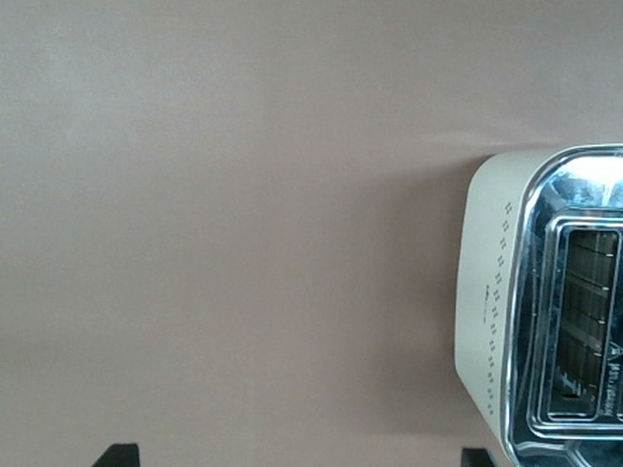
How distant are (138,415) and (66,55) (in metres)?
0.364

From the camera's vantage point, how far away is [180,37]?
0.523 m

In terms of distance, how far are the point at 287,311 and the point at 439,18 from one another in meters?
0.318

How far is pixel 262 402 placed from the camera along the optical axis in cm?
56.7

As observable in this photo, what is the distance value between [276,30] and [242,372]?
339 mm

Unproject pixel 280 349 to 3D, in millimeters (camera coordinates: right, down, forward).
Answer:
(-31, 120, 559)

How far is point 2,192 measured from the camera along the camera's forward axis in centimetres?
54.8

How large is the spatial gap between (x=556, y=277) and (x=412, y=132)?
220 millimetres

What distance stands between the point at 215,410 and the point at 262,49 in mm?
365

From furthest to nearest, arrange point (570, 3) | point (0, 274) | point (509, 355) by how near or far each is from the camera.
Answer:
point (0, 274) > point (570, 3) > point (509, 355)

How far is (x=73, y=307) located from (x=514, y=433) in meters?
0.433

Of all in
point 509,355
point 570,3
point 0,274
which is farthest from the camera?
point 0,274

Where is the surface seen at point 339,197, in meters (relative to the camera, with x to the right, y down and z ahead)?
(0.028, -0.035, 0.538)

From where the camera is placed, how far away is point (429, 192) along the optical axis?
53.4 cm

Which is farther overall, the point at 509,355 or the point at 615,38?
the point at 615,38

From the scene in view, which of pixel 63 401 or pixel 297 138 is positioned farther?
pixel 63 401

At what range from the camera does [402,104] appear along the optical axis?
524mm

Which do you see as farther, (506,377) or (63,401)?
(63,401)

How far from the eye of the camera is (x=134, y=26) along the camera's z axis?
52.4cm

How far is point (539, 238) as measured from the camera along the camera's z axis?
0.360m

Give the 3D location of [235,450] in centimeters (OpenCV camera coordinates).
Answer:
(-8.1, 23.3, 57.5)

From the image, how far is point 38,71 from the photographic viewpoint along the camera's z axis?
532 mm

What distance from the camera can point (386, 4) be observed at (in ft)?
1.684
